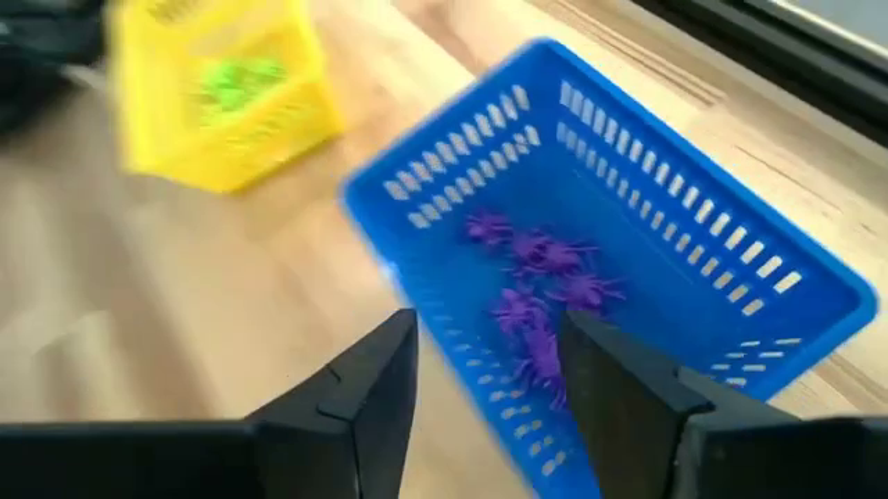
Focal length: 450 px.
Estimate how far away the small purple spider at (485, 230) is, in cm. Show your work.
True span ~ 2.2 cm
Edges: (466, 230), (511, 230)
Apparent span = 511 - 466 = 45 px
Depth = focal length * true span / apparent span = 450 * 2.2 / 45 = 22.0 cm
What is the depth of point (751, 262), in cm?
16.0
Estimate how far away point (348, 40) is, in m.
0.309
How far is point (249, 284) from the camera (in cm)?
25.5
